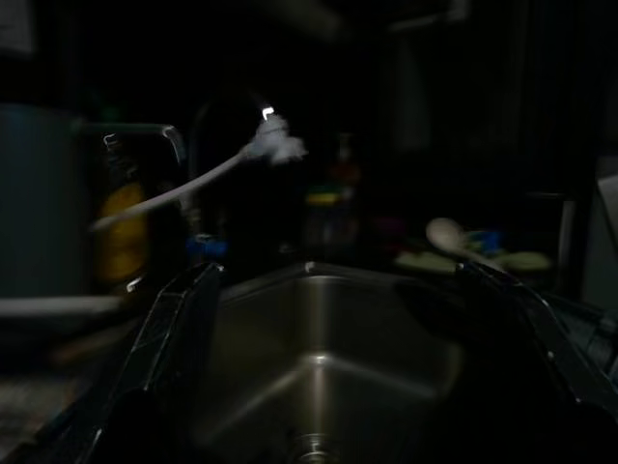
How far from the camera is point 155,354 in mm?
69

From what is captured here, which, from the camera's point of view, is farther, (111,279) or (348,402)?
(348,402)

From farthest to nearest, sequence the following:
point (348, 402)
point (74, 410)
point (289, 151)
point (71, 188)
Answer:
point (348, 402), point (289, 151), point (71, 188), point (74, 410)

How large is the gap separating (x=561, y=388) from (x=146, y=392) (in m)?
0.07

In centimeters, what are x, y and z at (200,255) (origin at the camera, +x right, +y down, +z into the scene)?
(-18.4, 4.9, 63.9)

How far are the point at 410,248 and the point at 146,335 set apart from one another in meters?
0.84

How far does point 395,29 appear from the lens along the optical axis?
100.5 cm

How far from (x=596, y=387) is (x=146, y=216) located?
59.5 centimetres

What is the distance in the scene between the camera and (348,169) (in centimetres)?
101.9

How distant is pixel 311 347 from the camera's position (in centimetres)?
77.9

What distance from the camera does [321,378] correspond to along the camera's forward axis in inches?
30.08

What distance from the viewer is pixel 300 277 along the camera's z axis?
78.0 cm

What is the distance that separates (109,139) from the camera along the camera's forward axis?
53.7 cm

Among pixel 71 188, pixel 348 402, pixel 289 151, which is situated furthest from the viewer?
pixel 348 402

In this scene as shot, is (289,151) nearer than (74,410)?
No

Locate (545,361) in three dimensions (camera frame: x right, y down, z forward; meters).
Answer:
(0.041, 0.024, 0.070)

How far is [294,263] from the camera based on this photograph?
0.82 m

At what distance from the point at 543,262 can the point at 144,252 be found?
70.7 cm

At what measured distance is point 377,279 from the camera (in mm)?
765

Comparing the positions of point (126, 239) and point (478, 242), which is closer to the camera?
point (126, 239)

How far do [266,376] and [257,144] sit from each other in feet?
1.38

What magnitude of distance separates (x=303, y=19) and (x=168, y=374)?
0.95 m

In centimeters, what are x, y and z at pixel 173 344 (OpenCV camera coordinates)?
(-2.6, 2.2, 7.1)
